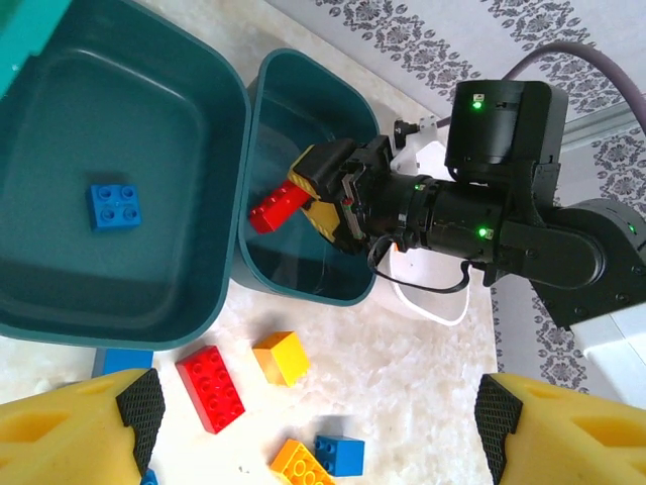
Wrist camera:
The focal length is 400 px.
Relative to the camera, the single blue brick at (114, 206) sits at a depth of thirty centimetres.
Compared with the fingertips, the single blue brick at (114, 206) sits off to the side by fifteen centimetres to the left.
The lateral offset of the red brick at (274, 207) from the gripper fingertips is four centimetres to the left.
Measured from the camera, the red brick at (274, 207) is thirty-eight centimetres away.
